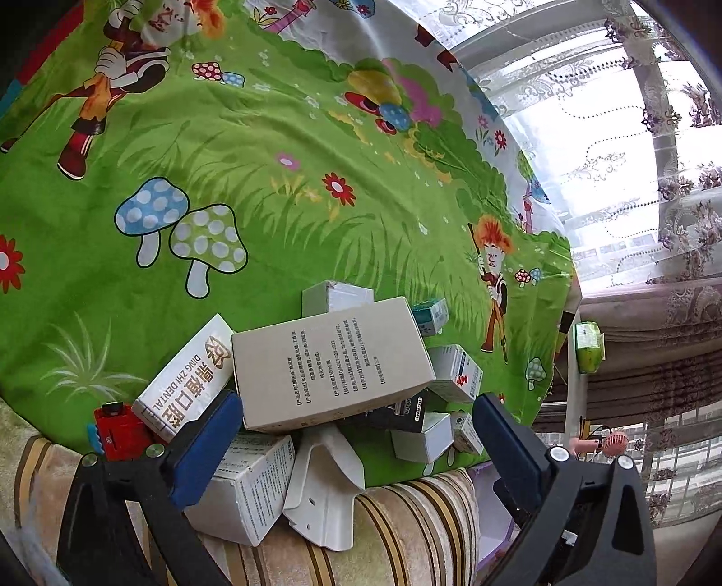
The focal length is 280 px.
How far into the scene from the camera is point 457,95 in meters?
0.357

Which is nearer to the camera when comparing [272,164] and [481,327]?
[272,164]

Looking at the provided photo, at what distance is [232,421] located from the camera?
0.313 ft

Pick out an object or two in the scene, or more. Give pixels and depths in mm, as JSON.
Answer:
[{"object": "green cartoon sheet", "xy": [226, 135], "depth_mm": 181}, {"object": "big grey carton", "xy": [332, 362], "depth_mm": 130}]

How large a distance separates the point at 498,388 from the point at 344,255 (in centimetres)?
34.2

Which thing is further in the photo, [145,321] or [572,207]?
[572,207]

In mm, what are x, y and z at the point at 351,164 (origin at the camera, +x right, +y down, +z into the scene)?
(-5, -160, 272)

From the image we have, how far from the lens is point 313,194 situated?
0.232 m

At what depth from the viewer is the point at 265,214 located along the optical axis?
197mm

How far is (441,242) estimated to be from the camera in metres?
0.355

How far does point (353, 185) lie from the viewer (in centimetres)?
26.7

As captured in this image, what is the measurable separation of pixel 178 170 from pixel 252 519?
218 millimetres

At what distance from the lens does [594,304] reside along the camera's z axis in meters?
0.765

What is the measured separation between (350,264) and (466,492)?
28.2cm

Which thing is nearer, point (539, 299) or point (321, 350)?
point (321, 350)

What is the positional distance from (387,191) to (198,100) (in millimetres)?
229

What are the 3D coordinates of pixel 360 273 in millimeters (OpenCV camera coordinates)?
(4, -34, 251)

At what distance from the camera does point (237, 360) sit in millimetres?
126
